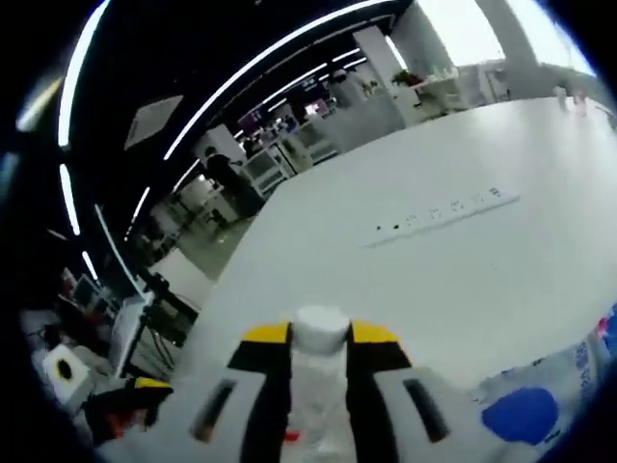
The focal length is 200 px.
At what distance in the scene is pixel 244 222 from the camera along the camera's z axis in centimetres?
354.6

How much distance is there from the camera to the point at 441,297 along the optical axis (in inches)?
7.73

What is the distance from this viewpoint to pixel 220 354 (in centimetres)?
30.0

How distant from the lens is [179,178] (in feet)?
14.297

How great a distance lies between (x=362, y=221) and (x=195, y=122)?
5.436 metres

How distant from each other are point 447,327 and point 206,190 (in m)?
5.497

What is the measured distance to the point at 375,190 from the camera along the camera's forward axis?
1.494ft

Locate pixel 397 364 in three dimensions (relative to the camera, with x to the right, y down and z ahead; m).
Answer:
(0.033, 0.053, 0.066)

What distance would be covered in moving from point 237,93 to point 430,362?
18.621ft

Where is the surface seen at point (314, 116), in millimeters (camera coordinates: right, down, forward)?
(-41, -1446, 2175)

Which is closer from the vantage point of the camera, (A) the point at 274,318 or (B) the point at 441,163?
(A) the point at 274,318

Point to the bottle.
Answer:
[318, 410]

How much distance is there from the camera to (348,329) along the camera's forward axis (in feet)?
0.332

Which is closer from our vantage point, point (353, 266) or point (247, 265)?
point (353, 266)

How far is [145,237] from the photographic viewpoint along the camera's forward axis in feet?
12.886

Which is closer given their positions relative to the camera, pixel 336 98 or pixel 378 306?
pixel 378 306

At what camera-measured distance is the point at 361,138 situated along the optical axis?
104.5cm

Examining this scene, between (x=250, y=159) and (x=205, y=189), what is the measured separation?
2878mm

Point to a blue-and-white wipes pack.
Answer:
(525,413)
